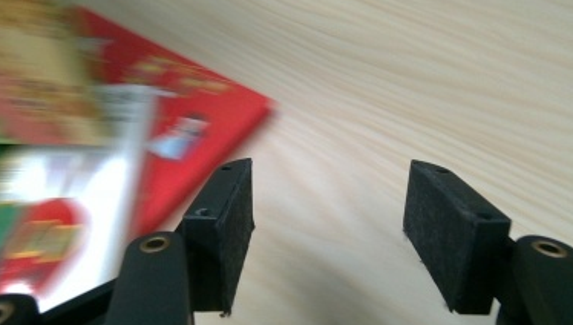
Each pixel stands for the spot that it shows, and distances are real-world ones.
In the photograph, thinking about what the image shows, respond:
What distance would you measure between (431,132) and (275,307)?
0.116 metres

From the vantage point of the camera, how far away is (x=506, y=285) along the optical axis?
0.066 meters

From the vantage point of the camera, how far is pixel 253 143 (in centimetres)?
17.4

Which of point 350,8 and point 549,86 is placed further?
point 350,8

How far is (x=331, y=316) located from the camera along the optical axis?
125 millimetres

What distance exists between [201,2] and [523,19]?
0.767 feet

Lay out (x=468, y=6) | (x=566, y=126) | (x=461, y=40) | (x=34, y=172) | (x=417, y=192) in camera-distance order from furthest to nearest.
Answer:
(x=468, y=6)
(x=461, y=40)
(x=566, y=126)
(x=34, y=172)
(x=417, y=192)

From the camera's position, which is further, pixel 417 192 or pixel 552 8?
pixel 552 8

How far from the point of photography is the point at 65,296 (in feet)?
0.366

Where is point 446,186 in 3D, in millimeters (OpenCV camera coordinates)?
(40, 6, 81)

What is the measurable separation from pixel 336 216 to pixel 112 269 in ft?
0.292

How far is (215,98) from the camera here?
0.178 m

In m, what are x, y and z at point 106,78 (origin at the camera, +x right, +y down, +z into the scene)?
(-0.102, -0.048, 0.191)

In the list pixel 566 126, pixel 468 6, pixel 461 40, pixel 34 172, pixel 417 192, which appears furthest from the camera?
pixel 468 6

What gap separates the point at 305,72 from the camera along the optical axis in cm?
20.3

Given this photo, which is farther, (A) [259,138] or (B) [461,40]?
(B) [461,40]

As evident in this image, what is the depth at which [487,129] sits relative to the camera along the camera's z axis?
0.172 metres

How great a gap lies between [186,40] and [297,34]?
0.076 m

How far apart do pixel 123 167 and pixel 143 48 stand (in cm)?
10.0

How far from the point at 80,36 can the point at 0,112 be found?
108 mm

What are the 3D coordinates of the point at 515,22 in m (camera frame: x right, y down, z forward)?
(0.159, -0.098, 0.224)

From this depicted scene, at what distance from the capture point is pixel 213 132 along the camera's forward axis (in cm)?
16.5

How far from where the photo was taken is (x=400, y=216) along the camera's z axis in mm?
146
